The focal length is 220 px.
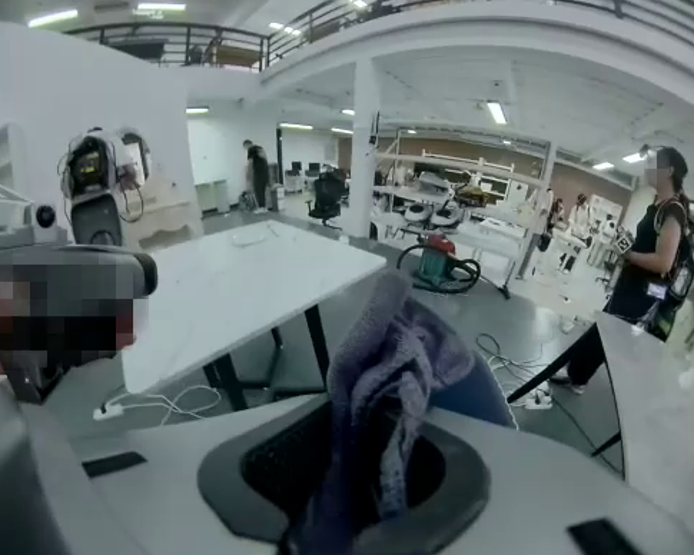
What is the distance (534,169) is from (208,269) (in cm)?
266.3

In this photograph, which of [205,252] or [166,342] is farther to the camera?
[205,252]

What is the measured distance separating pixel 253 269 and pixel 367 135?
8.695 ft

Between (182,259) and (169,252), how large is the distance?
14.1 cm

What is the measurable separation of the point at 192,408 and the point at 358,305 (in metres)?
1.380

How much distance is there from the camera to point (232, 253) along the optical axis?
2.275ft

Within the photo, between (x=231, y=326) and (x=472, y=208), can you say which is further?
(x=472, y=208)

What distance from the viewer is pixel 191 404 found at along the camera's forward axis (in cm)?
89.1

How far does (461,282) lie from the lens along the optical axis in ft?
6.753

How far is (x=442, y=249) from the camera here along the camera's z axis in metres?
1.855

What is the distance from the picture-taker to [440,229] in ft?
7.904

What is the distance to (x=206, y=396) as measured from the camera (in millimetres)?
946

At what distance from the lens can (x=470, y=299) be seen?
1.864 meters

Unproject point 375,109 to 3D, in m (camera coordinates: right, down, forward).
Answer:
(0.338, -2.100, 2.329)

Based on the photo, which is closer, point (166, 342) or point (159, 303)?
point (166, 342)

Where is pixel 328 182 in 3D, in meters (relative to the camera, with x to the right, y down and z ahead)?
(-0.366, -1.852, 4.046)

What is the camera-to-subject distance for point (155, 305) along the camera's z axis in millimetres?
430
